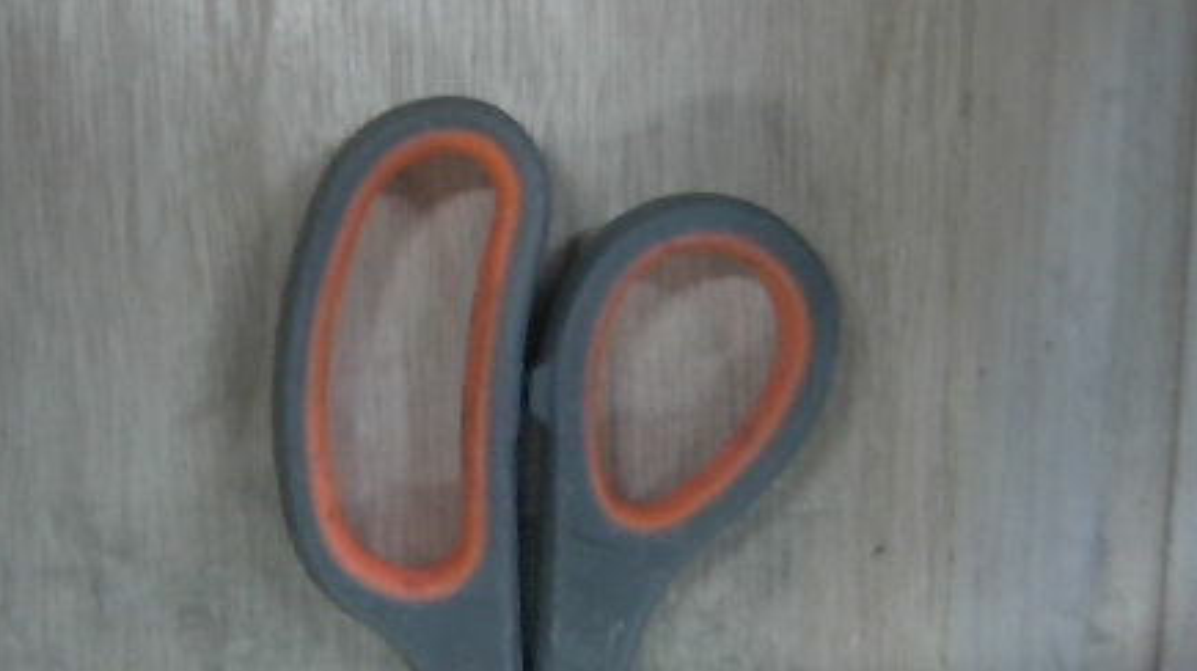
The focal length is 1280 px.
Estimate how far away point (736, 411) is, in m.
0.189
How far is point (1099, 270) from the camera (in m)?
0.164
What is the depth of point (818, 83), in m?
0.182
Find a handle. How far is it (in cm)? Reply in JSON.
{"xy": [447, 614], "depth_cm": 18.0}
